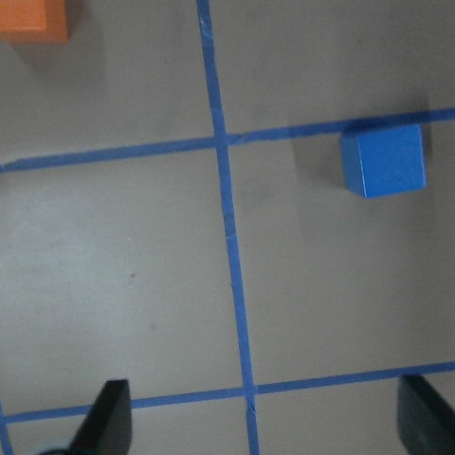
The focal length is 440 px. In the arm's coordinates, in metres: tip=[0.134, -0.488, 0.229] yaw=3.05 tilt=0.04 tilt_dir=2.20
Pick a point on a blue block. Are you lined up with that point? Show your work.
Blue block: pixel (383, 163)
Going straight down, the gripper lands at: (236, 256)
Error right in the image ≈ 0.112 m
Error up in the image ≈ 0.080 m
Image right, in the arm's axes = (cos(yaw), sin(yaw)) = (cos(3.05), sin(3.05)) = (-0.996, 0.091)
Image up, in the arm's axes = (-sin(yaw), cos(yaw)) = (-0.091, -0.996)
Move = error right × image right + error up × image up = 0.112 × (-0.996, 0.091) + 0.080 × (-0.091, -0.996) = (-0.119, -0.069) m
Goal = tip + move = (0.134, -0.488) + (-0.119, -0.069) = (0.015, -0.557) m
Length of the move = √((-0.119)² + (-0.069)²) = 0.138 m
Lined up (within 0.02 m)? 0.138 ≥ 0.02, so no
